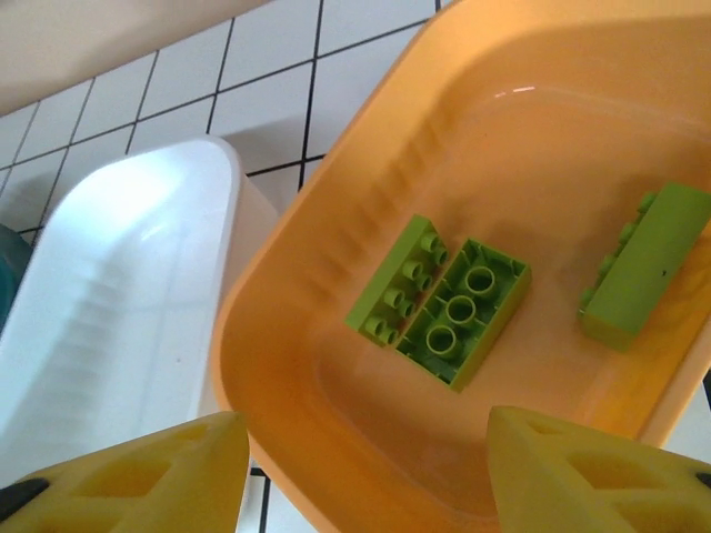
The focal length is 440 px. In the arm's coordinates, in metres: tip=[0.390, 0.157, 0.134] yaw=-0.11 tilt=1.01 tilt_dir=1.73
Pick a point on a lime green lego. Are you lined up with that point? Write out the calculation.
Lime green lego: pixel (636, 274)
Spot straight below the gripper: (473, 466)
Error right in the image ≈ 0.076 m
Error up in the image ≈ 0.062 m
Image right, in the arm's axes = (cos(yaw), sin(yaw)) = (cos(-0.11), sin(-0.11)) = (0.994, -0.110)
Image up, in the arm's axes = (-sin(yaw), cos(yaw)) = (0.110, 0.994)
Move = error right · image right + error up · image up = 0.076 · (0.994, -0.110) + 0.062 · (0.110, 0.994) = (0.082, 0.053) m
Goal = tip + move = (0.390, 0.157) + (0.082, 0.053) = (0.472, 0.210) m
Distance to move = √(0.082² + 0.053²) = 0.098 m
Lined up (within 0.02 m)? 0.098 ≥ 0.02, so no
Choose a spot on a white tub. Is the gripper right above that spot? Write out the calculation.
White tub: pixel (104, 343)
Spot straight below the gripper: (473, 466)
Error right in the image ≈ -0.244 m
Error up in the image ≈ 0.090 m
Image right, in the arm's axes = (cos(yaw), sin(yaw)) = (cos(-0.11), sin(-0.11)) = (0.994, -0.110)
Image up, in the arm's axes = (-sin(yaw), cos(yaw)) = (0.110, 0.994)
Move = error right · image right + error up · image up = -0.244 · (0.994, -0.110) + 0.090 · (0.110, 0.994) = (-0.233, 0.116) m
Goal = tip + move = (0.390, 0.157) + (-0.233, 0.116) = (0.157, 0.273) m
Distance to move = √((-0.233)² + 0.116²) = 0.260 m
Lined up (within 0.02 m)? 0.260 ≥ 0.02, so no
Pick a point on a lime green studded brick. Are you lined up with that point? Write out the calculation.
Lime green studded brick: pixel (450, 335)
Spot straight below the gripper: (473, 466)
Error right in the image ≈ 0.000 m
Error up in the image ≈ 0.053 m
Image right, in the arm's axes = (cos(yaw), sin(yaw)) = (cos(-0.11), sin(-0.11)) = (0.994, -0.110)
Image up, in the arm's axes = (-sin(yaw), cos(yaw)) = (0.110, 0.994)
Move = error right · image right + error up · image up = 0.000 · (0.994, -0.110) + 0.053 · (0.110, 0.994) = (0.006, 0.053) m
Goal = tip + move = (0.390, 0.157) + (0.006, 0.053) = (0.396, 0.210) m
Distance to move = √(0.006² + 0.053²) = 0.053 m
Lined up (within 0.02 m)? 0.053 ≥ 0.02, so no
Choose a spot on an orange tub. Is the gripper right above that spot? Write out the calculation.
Orange tub: pixel (524, 124)
Spot straight below the gripper: (473, 466)
Error right in the image ≈ 0.054 m
Error up in the image ≈ 0.171 m
Image right, in the arm's axes = (cos(yaw), sin(yaw)) = (cos(-0.11), sin(-0.11)) = (0.994, -0.110)
Image up, in the arm's axes = (-sin(yaw), cos(yaw)) = (0.110, 0.994)
Move = error right · image right + error up · image up = 0.054 · (0.994, -0.110) + 0.171 · (0.110, 0.994) = (0.072, 0.164) m
Goal = tip + move = (0.390, 0.157) + (0.072, 0.164) = (0.462, 0.321) m
Distance to move = √(0.072² + 0.164²) = 0.179 m
Lined up (within 0.02 m)? 0.179 ≥ 0.02, so no
